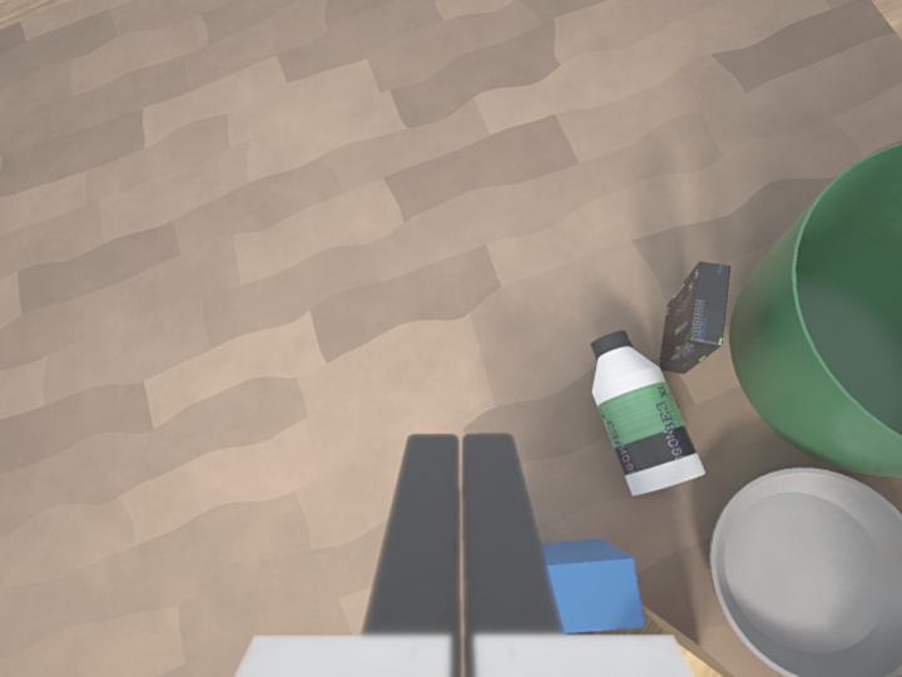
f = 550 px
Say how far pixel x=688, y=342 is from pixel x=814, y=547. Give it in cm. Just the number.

18.2

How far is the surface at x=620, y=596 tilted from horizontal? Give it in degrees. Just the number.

0

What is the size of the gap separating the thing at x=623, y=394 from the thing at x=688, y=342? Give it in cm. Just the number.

0.8

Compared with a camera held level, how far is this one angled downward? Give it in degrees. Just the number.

73

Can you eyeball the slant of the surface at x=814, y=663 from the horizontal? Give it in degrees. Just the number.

49

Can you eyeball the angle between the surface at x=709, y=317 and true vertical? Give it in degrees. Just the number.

90

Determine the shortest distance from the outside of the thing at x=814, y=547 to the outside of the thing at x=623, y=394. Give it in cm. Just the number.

2.4

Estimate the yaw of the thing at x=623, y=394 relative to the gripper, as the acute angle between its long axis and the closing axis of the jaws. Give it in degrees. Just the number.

73

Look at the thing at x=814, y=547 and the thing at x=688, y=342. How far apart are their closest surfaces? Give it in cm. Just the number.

9.0

